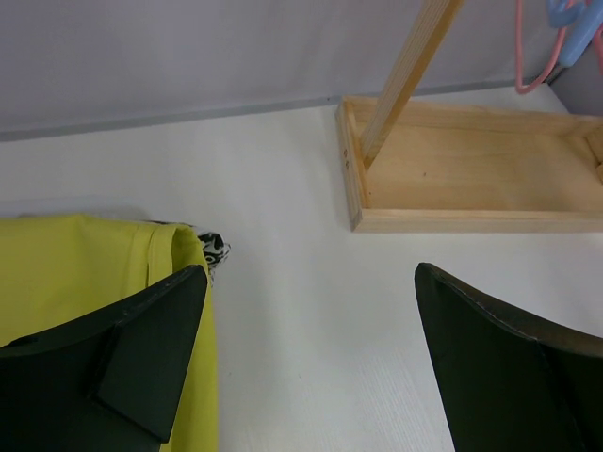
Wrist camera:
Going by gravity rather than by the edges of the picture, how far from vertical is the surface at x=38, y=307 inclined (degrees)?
roughly 80°
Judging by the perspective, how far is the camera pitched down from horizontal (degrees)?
roughly 62°
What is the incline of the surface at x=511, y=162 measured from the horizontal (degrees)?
roughly 0°
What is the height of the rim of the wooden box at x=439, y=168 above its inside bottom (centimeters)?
roughly 4.5 cm
